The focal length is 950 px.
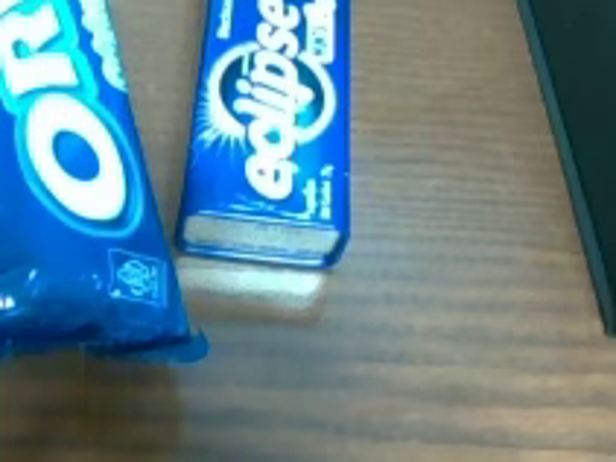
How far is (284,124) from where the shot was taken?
0.747 ft

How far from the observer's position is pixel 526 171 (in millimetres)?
265

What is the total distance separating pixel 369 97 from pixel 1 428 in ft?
0.424

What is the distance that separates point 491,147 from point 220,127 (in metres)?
0.084

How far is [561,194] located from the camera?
263 millimetres

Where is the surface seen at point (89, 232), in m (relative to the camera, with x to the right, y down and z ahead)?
(-0.043, 0.000, 0.190)

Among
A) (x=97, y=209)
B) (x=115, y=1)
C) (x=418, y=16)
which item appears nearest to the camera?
(x=97, y=209)

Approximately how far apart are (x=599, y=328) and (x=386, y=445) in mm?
67

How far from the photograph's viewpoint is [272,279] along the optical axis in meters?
0.232

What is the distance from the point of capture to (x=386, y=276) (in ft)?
0.784

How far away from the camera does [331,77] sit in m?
0.238

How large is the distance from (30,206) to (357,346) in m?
0.084

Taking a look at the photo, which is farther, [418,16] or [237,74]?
[418,16]

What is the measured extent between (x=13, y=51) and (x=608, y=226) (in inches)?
6.01

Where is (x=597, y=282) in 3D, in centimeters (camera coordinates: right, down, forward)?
(7.6, 1.3, 24.9)

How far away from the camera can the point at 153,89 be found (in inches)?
9.97

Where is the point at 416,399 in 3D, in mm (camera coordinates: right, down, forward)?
(25, 39, 224)

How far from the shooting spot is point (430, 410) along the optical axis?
0.224 metres

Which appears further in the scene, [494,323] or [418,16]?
[418,16]

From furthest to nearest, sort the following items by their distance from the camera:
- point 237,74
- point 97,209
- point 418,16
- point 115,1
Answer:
point 418,16, point 115,1, point 237,74, point 97,209

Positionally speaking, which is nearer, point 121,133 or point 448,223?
point 121,133

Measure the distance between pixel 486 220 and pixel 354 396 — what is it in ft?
0.207

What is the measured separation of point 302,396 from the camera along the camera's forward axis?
0.719ft
